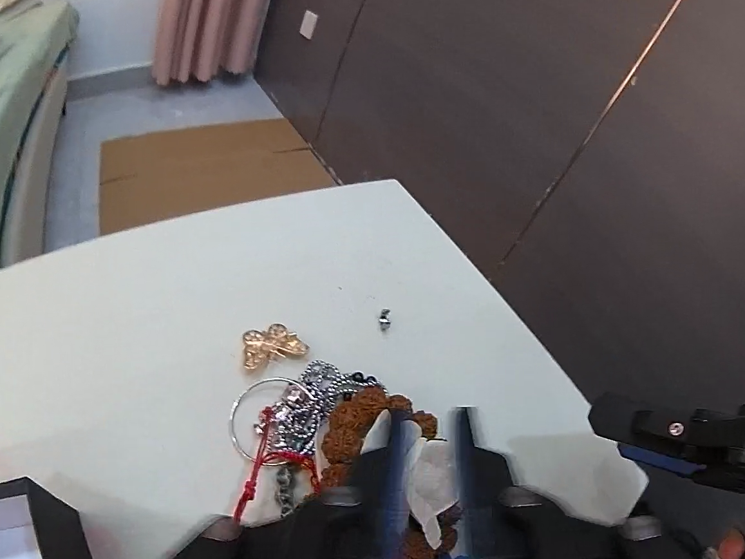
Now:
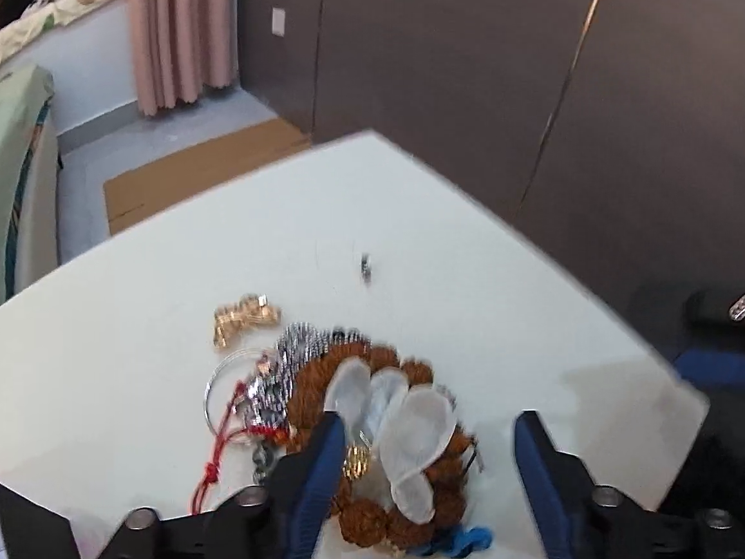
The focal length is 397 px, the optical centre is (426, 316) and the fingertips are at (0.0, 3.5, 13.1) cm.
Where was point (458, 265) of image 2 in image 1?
[463, 331]
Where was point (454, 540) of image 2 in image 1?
out of view
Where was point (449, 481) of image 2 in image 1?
[449, 519]
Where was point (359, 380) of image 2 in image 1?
[387, 427]
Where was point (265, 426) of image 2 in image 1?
[292, 452]
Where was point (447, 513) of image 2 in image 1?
[446, 543]
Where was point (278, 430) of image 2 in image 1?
[305, 457]
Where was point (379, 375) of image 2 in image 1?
[399, 422]
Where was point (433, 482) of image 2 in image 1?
[440, 519]
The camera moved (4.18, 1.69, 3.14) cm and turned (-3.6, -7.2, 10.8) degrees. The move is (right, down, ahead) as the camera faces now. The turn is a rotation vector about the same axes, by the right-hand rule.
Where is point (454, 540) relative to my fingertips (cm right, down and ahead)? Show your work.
Match in image 1: out of view, so can't triangulate
Depth ≈ 14.6 cm
Right of the camera ≈ 1.1 cm
Down from the camera ≈ 9.3 cm
Offset = (right, down, depth) - fingertips = (1.1, 9.3, 14.6) - (0.0, 3.5, 13.1) = (1.1, 5.8, 1.5) cm
Between the fingers? no
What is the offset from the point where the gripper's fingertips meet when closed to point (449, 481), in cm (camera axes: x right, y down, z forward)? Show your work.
Match in image 1: (449, 519)
Lens distortion: noticeable, but triangulation still works here
Without the rotation = (449, 519) rotated by (3.6, 7.2, -10.8) degrees = (533, 480)
Parallax in x = 533 - 449 = 84 px
Pixels from centre = 533 - 426 = 107 px
Depth = (focal length × move right - pixels from centre × move ahead) / parallax = (397 × 4.18 - 107 × 3.14) / 84 = (1659.46 - 335.98) / 84 = 1323.48 / 84 = 15.8 cm
Right of the camera ≈ 1.0 cm
Down from the camera ≈ 7.0 cm
Offset = (right, down, depth) - fingertips = (1.0, 7.0, 15.8) - (0.0, 3.5, 13.1) = (1.0, 3.5, 2.7) cm
Between the fingers? no
